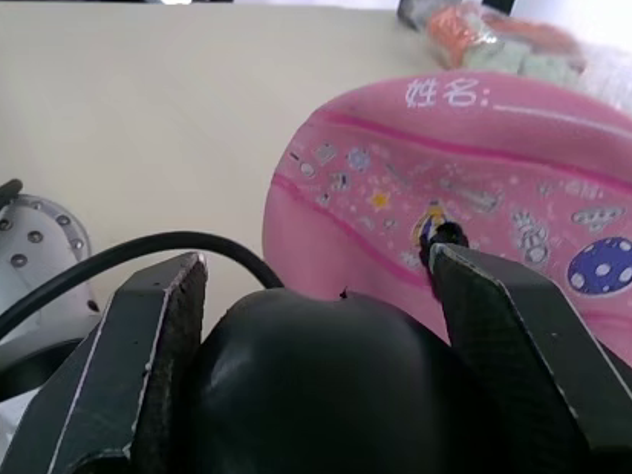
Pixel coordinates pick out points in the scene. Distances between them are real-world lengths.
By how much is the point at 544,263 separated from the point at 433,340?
18.1 cm

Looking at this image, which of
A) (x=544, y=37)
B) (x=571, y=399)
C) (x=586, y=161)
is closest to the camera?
(x=571, y=399)

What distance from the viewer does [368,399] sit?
0.224 ft

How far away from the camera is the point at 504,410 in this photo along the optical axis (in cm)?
7.3

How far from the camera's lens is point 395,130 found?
26.9 cm

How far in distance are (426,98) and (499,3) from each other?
0.799 meters

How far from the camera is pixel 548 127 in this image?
24.5 centimetres

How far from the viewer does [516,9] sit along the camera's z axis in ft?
3.127

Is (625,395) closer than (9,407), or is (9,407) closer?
(625,395)

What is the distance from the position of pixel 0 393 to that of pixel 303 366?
157mm

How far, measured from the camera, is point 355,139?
276mm

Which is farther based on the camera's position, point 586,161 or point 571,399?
point 586,161

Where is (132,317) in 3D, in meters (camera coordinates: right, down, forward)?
(-0.022, 0.010, 0.071)

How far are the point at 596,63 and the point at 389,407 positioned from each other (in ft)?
2.065

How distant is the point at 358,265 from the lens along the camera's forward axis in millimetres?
265

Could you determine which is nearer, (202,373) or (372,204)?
(202,373)

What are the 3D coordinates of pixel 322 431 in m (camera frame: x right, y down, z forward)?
(0.001, 0.021, 0.065)

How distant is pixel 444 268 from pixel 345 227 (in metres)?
0.176

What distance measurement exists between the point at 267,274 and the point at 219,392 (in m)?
0.173

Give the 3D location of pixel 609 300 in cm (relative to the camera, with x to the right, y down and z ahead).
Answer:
(10.5, 2.3, 22.4)

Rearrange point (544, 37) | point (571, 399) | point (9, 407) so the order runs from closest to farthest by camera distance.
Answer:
1. point (571, 399)
2. point (9, 407)
3. point (544, 37)

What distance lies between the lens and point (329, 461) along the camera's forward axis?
63 mm

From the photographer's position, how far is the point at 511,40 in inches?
25.74
